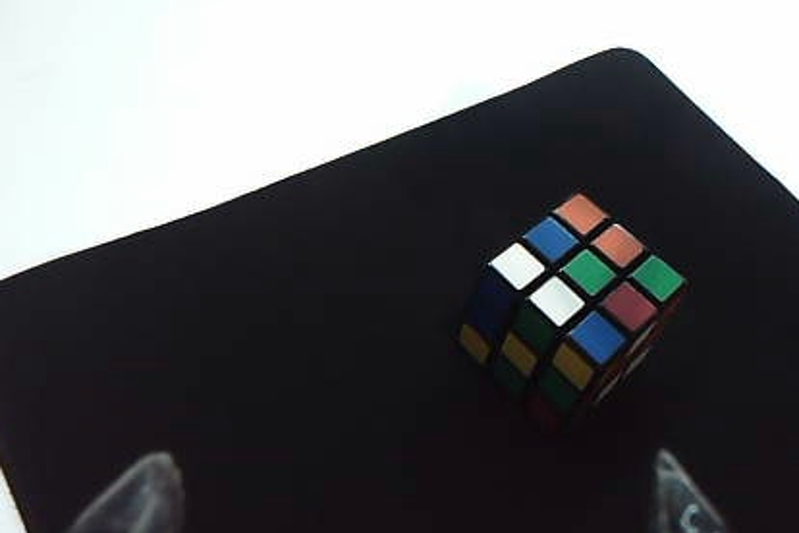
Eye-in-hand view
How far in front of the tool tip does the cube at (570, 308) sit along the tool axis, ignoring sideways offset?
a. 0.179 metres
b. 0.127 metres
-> a.
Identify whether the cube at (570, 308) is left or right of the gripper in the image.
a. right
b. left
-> a.
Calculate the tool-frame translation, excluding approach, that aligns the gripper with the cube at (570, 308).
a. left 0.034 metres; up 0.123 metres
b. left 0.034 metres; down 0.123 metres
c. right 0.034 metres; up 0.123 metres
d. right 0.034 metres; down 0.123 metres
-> d.
